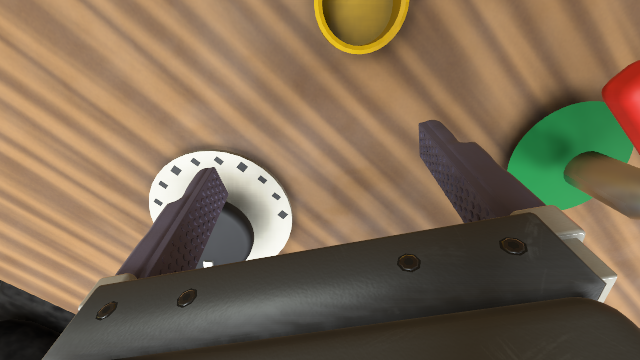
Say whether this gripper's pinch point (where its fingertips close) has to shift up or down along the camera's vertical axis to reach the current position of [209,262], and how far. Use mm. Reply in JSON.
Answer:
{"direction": "down", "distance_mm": 68}

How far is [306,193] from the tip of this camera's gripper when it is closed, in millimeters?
65

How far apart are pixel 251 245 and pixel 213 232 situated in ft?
0.088

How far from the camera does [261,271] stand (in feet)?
0.214

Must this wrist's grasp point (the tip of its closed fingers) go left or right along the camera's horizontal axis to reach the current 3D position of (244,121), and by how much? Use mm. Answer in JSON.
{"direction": "left", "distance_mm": 50}

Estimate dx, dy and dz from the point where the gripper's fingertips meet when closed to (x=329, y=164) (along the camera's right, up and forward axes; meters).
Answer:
(0.009, 0.001, 0.050)

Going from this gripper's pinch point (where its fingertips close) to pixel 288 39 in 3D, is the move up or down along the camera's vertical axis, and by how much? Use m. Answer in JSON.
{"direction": "up", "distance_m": 0.074}

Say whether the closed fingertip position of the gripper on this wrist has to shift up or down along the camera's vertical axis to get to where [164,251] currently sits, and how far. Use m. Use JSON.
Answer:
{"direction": "down", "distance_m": 0.037}

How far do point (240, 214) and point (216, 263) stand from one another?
1.70 inches

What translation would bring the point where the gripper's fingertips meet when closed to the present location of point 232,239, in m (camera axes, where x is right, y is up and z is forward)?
(-0.057, -0.051, 0.035)

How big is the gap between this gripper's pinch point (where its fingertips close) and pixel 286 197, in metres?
0.064

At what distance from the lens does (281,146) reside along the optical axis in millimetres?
196

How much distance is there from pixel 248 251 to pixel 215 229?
2.7 centimetres

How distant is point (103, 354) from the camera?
56 millimetres

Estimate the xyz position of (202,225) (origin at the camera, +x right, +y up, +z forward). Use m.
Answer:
(-0.055, -0.021, 0.130)

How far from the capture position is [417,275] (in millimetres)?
55

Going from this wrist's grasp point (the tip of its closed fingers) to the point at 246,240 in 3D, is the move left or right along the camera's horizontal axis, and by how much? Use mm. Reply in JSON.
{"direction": "left", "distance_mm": 48}

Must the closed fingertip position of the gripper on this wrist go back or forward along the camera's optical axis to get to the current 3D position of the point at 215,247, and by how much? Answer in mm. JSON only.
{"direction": "forward", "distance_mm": 39}

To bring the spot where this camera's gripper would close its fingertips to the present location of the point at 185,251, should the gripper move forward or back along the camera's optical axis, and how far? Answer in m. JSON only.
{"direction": "back", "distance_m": 0.038}

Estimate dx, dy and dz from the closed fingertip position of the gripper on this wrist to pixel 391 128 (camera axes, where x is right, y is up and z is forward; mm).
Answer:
(51, 25, 38)
